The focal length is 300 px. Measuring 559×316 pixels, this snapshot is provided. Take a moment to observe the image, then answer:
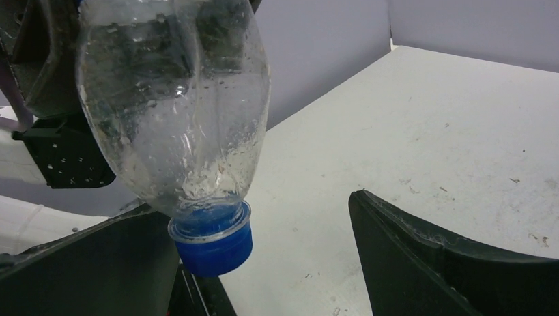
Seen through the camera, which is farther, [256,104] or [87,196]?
[87,196]

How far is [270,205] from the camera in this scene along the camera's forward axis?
0.532 meters

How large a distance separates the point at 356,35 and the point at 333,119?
0.899ft

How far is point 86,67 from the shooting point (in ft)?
0.233

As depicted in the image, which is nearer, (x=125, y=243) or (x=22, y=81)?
(x=125, y=243)

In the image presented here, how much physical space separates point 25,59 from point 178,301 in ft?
1.357

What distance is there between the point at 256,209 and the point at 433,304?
0.471 m

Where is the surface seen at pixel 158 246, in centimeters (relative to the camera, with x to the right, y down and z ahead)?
(-4.5, 3.3, 10.9)

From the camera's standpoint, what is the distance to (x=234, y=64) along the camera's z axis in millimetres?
81

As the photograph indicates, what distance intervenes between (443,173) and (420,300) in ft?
1.448

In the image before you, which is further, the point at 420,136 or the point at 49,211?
the point at 420,136

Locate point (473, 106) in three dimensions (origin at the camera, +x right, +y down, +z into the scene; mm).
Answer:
(361, -96, 553)

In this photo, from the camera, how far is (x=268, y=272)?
1.421ft

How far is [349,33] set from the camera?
76.8 cm

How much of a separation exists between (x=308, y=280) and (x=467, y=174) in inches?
11.29

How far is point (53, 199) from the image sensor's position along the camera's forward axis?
1.917ft

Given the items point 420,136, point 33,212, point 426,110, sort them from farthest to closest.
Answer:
point 426,110 → point 420,136 → point 33,212

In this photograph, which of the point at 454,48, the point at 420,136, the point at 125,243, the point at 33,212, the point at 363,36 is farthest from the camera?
the point at 363,36

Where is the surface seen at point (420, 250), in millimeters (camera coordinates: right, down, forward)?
(39, 25, 81)

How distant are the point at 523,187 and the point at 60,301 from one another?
0.514 metres

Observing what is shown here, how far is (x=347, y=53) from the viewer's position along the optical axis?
793mm

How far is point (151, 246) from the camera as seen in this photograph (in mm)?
103

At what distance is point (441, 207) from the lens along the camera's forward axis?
42.3 cm
